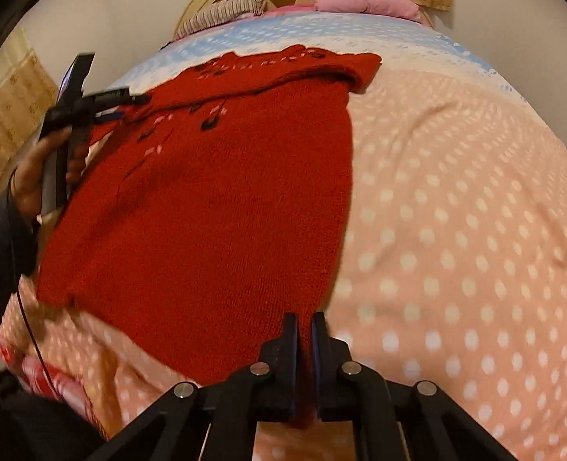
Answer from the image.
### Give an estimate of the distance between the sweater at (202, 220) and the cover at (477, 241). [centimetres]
19.7

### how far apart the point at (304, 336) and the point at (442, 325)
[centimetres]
7.8

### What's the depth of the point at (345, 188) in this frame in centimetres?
16.4

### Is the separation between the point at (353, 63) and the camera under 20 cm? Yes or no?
no

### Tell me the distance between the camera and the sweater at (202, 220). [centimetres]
17.4

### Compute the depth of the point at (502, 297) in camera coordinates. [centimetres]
10.8

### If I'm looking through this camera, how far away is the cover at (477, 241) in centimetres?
13.1

